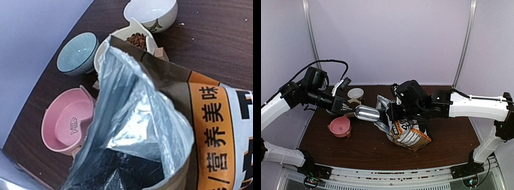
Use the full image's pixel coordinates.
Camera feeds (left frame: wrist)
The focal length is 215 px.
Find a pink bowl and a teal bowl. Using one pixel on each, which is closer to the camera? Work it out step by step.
Pink bowl: pixel (67, 123), depth ≈ 41.3 cm
Teal bowl: pixel (77, 52), depth ≈ 48.9 cm
Compare the depths: 41.3 < 48.9
Closer to the camera: pink bowl
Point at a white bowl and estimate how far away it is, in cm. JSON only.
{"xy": [151, 7], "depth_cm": 43.6}
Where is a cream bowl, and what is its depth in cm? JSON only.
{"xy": [135, 38], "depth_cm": 40.1}
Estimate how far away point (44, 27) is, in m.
0.573
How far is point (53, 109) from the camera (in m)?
0.417
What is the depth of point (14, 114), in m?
0.571
